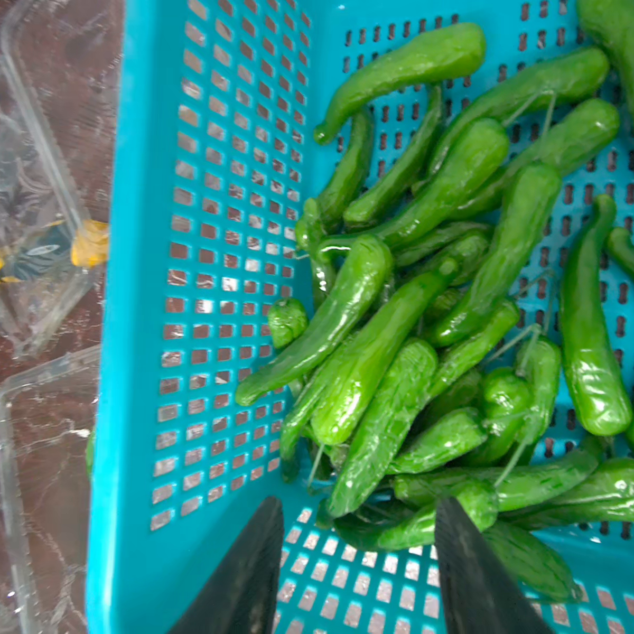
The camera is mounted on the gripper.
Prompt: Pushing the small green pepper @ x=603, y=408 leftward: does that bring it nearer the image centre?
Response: Yes.

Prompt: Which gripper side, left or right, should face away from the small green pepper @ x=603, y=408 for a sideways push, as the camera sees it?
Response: Left.

